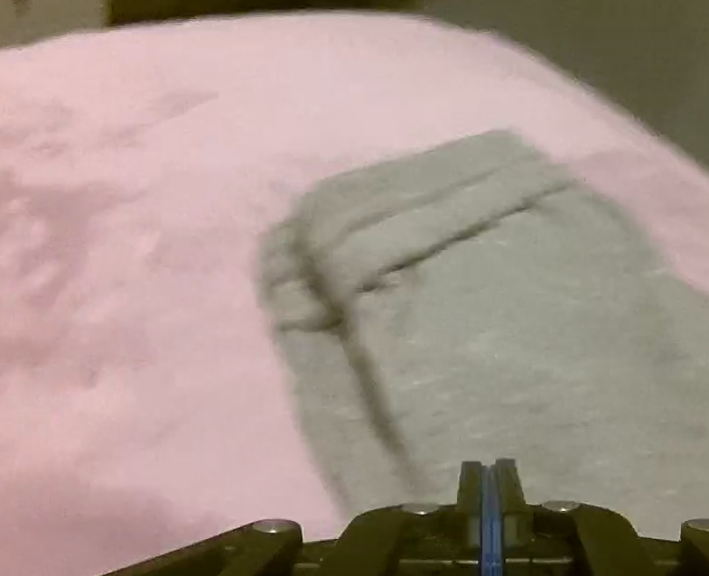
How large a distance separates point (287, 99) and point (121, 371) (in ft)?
0.779

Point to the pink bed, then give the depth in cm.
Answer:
(26,301), 24.6 cm

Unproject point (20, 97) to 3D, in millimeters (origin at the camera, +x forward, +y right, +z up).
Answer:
(363, -210, 116)

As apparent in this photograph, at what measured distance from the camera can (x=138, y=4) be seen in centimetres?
123.2

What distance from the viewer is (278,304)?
26.1 centimetres

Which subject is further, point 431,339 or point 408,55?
point 408,55

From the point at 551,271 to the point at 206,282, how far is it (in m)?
0.139

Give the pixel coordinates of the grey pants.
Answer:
(569, 366)

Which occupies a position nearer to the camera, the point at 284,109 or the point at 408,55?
the point at 284,109

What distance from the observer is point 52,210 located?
0.950ft

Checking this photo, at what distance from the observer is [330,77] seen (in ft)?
1.478

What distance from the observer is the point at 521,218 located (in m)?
0.256

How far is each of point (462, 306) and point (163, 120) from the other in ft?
0.755

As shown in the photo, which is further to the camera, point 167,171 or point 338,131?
point 338,131

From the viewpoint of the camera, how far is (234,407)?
0.228 metres

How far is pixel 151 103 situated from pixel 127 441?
9.39 inches

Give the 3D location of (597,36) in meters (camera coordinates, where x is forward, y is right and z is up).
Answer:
(1.196, 0.462, 0.509)

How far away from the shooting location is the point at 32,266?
0.261 meters

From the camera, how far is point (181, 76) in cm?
41.1
